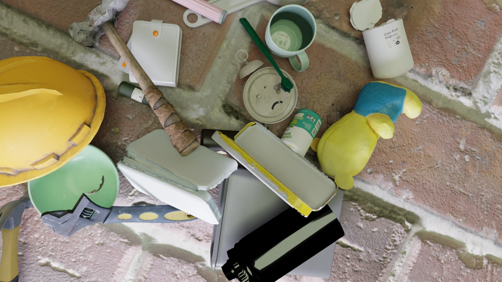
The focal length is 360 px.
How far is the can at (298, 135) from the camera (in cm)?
68.2
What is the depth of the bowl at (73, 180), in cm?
65.2
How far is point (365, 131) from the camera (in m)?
0.62
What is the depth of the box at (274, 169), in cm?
59.3
